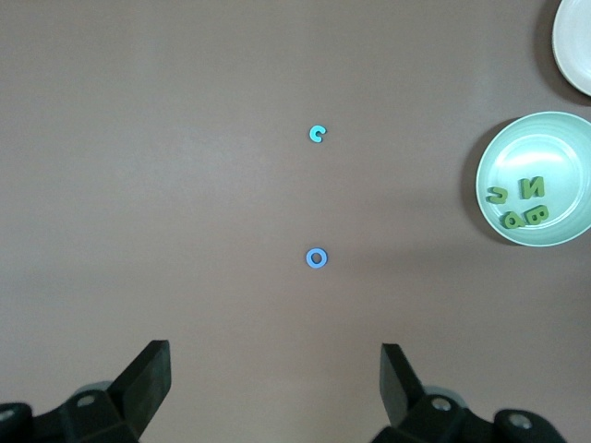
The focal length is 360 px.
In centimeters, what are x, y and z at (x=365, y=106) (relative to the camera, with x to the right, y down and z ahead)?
(10.2, -18.2, 54.8)

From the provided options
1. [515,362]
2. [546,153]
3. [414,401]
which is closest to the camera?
[414,401]

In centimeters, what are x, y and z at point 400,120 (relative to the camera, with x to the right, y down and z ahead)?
(15.6, -16.1, 54.7)

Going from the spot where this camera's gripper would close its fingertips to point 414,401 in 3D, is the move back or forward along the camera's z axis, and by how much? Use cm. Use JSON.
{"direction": "back", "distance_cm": 5.2}

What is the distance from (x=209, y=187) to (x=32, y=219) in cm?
31.2

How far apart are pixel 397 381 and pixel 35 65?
0.707m

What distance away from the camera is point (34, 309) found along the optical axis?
62.5cm

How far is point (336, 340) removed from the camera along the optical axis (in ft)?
1.971

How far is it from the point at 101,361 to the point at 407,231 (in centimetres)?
57.8

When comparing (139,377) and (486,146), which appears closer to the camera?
(139,377)

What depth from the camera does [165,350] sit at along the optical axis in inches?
5.68

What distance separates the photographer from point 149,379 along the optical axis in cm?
12.8

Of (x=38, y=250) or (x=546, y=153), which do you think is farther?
(x=38, y=250)

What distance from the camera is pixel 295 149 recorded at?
1.845 ft

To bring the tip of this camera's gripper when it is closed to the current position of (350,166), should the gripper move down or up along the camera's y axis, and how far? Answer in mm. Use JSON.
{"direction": "up", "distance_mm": 155}

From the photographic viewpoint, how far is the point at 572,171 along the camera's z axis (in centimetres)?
53.7

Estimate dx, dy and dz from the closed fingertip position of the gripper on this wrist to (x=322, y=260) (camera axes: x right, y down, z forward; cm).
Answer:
(5.0, -0.5, 41.8)

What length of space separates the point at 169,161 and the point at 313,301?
327mm

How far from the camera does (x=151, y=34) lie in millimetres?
551

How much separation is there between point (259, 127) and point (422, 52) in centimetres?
27.1

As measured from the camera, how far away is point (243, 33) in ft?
1.783

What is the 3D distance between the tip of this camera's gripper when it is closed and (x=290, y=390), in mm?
507

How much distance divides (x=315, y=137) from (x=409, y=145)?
5.74 inches

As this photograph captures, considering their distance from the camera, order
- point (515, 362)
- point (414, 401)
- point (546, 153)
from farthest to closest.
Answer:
point (515, 362)
point (546, 153)
point (414, 401)

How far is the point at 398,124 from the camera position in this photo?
0.548 m

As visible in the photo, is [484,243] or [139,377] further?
[484,243]

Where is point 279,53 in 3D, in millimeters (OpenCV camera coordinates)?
(-29, -262, 545)
